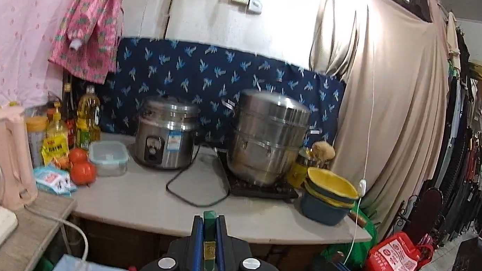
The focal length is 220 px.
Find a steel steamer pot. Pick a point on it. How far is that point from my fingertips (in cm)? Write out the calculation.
Where the fingertips would meet: pixel (208, 221), depth ~ 13.1 cm
Steel steamer pot: pixel (270, 124), depth ~ 66.5 cm
Forward = object depth - fingertip depth = 66.5 - 13.1 = 53.4 cm
Right of the fingertips ~ 19.6 cm
Down from the fingertips ~ -16.8 cm
Total distance = sqrt(forward**2 + right**2 + down**2) = sqrt(53.4**2 + 19.6**2 + (-16.8)**2) = 59.3 cm
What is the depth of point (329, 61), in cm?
93.4
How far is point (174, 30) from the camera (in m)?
0.928
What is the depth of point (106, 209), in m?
0.544
